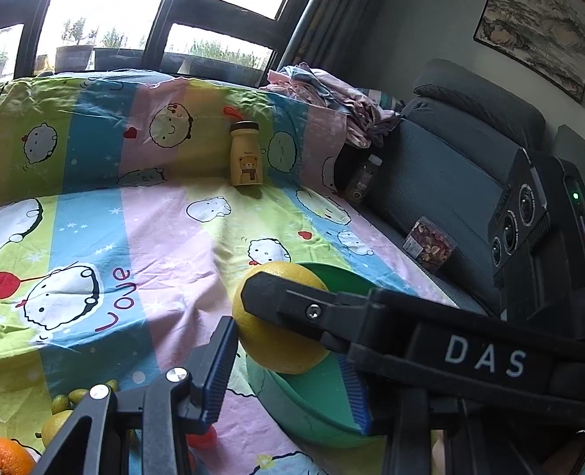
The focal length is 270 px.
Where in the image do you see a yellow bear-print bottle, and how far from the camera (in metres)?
(246, 155), 0.530 metres

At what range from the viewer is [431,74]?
0.838 meters

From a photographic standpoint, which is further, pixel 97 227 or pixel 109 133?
pixel 109 133

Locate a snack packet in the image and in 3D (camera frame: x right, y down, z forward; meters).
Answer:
(430, 243), at (0.349, 0.012, 0.621)

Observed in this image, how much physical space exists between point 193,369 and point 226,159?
21.33 inches

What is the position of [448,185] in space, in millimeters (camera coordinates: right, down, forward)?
(460, -162, 697)

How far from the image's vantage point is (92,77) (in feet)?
1.216

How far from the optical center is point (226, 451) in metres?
0.164

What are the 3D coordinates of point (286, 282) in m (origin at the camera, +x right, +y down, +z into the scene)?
(-0.002, 0.017, 0.101)

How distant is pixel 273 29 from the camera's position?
1.074 meters

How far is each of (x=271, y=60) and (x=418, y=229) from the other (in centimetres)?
120.8

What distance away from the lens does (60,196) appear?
0.326 meters

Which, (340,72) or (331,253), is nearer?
(331,253)

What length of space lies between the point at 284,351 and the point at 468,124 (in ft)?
3.350

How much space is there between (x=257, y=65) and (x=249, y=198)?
1178 mm

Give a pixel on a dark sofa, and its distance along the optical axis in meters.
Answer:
[444,179], 0.708 meters

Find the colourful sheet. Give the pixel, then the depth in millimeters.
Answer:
(113, 232), 316 millimeters

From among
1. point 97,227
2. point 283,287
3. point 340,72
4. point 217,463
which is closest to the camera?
point 283,287

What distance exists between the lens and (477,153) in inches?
28.54

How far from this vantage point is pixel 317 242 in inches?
19.58

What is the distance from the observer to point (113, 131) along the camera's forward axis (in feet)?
1.301
